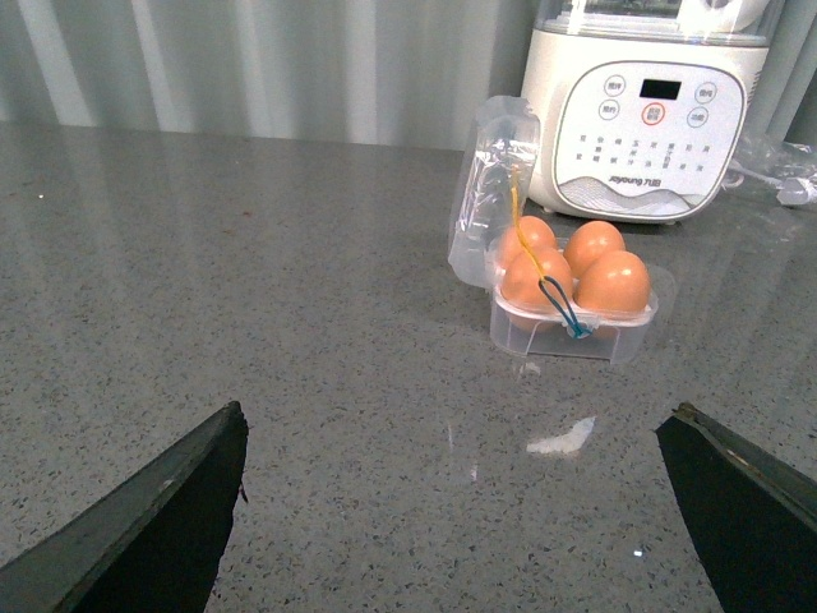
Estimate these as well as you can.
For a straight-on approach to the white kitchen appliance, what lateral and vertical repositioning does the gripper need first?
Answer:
right 19.1 centimetres, then up 2.2 centimetres
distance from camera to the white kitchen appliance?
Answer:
43.4 centimetres
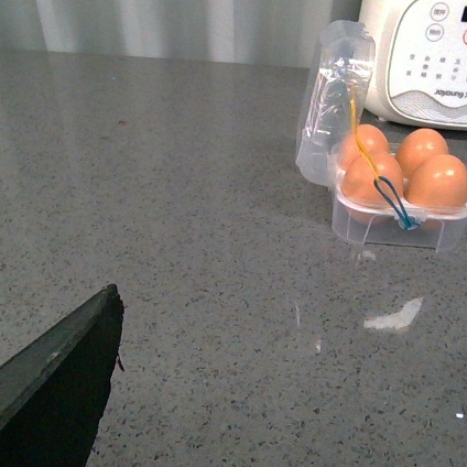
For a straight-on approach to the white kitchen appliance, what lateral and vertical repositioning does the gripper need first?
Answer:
right 18.8 centimetres, then up 2.2 centimetres
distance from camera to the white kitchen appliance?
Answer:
43.4 centimetres
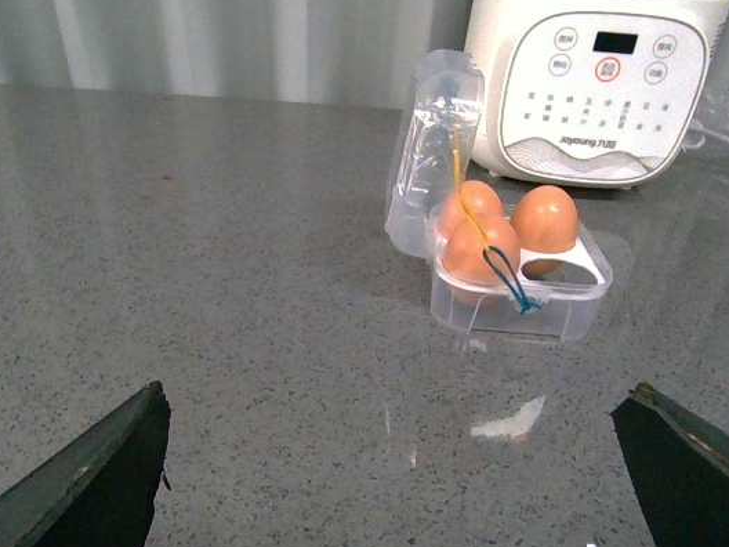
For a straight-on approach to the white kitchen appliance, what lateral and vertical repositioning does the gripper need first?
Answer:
right 18.8 centimetres, then up 2.0 centimetres
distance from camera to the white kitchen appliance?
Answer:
43.4 centimetres
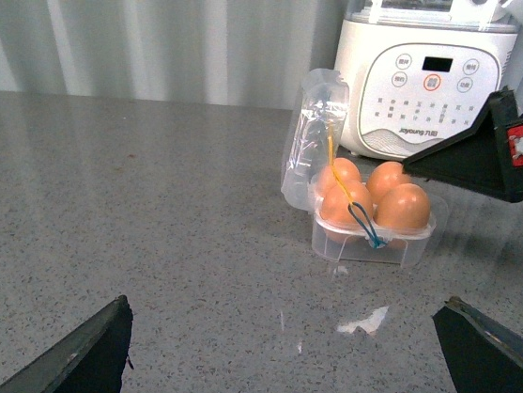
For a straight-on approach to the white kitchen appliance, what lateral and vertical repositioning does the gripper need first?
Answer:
right 19.1 centimetres, then up 2.2 centimetres
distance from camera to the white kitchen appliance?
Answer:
43.4 centimetres
